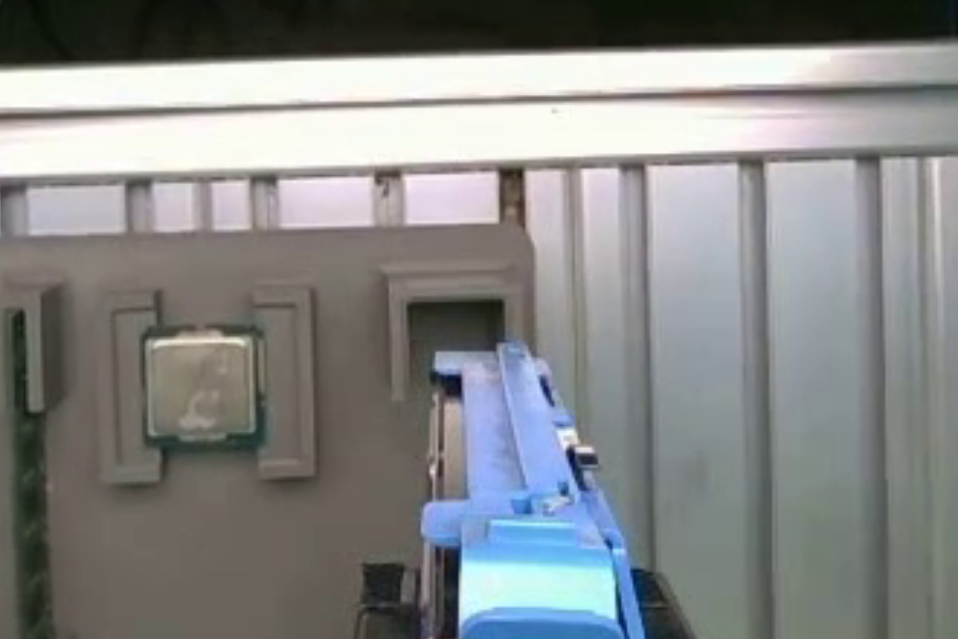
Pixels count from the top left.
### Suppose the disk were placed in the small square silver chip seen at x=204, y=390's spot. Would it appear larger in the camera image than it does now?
No

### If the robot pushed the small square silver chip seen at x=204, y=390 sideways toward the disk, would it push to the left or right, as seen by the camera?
Right

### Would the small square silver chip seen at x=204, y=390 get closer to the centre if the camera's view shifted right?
No

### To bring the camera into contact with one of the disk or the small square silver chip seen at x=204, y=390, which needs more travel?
The small square silver chip

